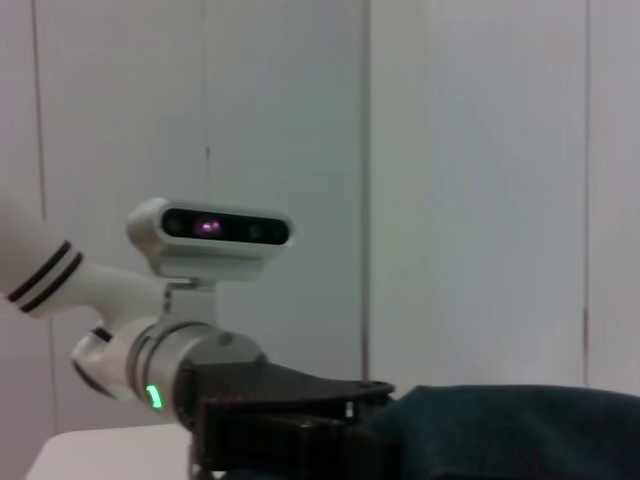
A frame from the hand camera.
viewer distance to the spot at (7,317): 1.27 metres.
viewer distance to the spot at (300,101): 1.33 metres.
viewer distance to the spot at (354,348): 1.38 metres.
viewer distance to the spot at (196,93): 1.30 metres.
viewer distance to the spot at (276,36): 1.32 metres.
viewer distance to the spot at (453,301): 0.94 metres.
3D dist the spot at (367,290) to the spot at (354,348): 0.14 metres.
